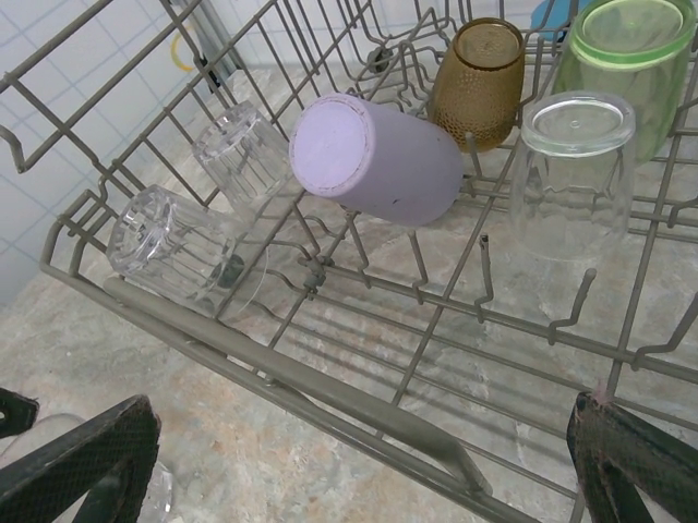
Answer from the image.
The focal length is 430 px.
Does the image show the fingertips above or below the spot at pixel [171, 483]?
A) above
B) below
A)
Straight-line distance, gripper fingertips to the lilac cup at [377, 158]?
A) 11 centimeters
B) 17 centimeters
B)
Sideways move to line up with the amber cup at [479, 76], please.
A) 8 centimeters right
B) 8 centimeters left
A)
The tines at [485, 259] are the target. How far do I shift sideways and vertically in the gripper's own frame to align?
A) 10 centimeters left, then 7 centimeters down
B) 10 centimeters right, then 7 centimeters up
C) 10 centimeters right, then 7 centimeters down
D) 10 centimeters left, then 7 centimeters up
C)
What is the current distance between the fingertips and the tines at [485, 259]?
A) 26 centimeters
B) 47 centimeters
A)
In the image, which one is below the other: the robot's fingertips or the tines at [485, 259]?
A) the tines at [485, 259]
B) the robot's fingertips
B)
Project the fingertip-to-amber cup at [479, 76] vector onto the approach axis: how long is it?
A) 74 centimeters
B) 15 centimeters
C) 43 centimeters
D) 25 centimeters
D)
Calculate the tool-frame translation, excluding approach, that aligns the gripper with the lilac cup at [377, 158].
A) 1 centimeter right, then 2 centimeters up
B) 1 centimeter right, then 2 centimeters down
A)
